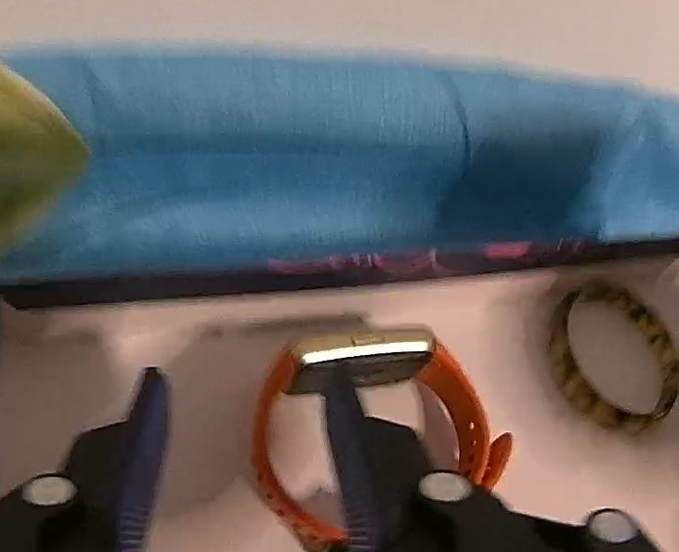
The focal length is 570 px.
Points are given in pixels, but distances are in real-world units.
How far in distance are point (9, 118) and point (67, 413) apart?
106 millimetres

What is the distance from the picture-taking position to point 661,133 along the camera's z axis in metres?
0.260

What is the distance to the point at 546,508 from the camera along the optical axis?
0.526 feet

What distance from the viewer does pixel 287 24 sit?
0.193m

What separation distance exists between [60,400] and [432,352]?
0.339 ft

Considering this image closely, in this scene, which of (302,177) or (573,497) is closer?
(573,497)

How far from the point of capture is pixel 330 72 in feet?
0.666

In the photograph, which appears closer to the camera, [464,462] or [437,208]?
[464,462]

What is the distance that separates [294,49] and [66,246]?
0.118m

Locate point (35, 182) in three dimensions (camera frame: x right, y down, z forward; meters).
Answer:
(-0.112, -0.034, 0.188)

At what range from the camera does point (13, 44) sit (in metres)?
0.166

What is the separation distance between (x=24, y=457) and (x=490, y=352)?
146mm

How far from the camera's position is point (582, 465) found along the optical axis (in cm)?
17.2

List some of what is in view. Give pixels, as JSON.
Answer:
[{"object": "tortoiseshell bangle", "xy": [616, 372]}]

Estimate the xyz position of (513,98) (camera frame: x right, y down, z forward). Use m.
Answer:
(0.076, -0.073, 0.227)

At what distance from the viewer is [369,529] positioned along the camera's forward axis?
0.079 m

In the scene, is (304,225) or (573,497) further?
(304,225)

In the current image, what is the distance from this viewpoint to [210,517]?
13.6 centimetres
